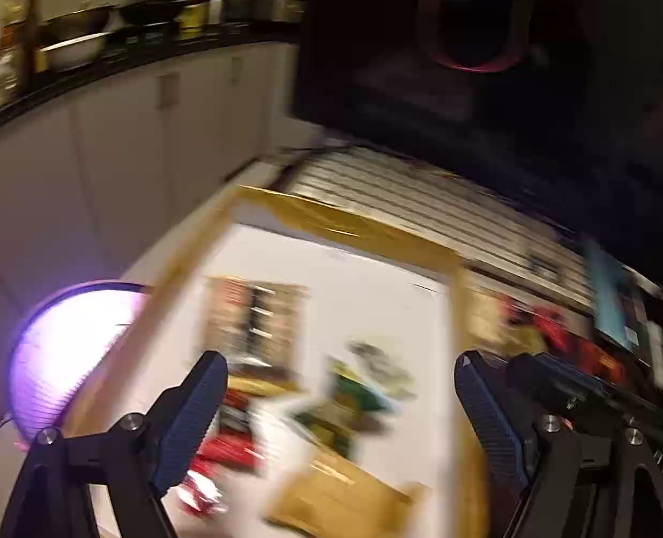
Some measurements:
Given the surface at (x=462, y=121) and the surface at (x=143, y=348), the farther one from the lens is the surface at (x=462, y=121).
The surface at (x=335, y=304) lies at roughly 268 mm from the camera.
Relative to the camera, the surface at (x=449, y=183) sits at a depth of 388 mm.
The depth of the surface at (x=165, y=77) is 847 mm.
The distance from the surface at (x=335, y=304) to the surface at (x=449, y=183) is 233 mm.
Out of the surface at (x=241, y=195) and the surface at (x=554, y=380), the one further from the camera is the surface at (x=241, y=195).
